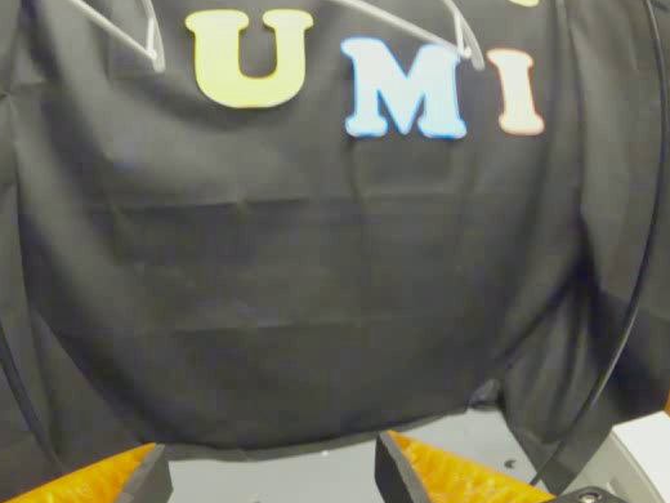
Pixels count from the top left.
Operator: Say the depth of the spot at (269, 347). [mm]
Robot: about 1034 mm
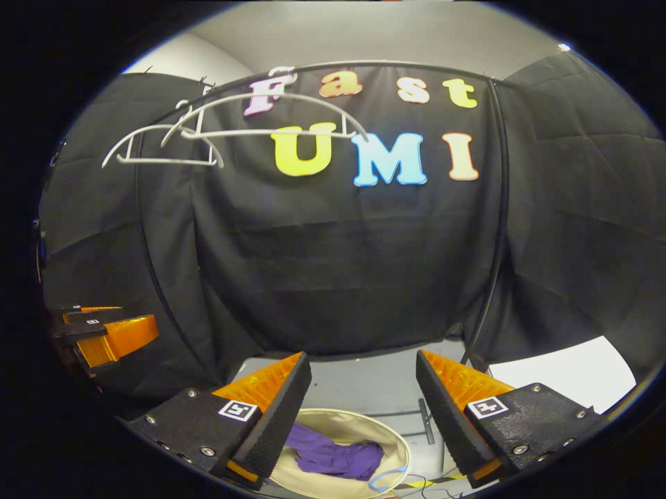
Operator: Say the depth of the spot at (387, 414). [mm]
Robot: about 714 mm
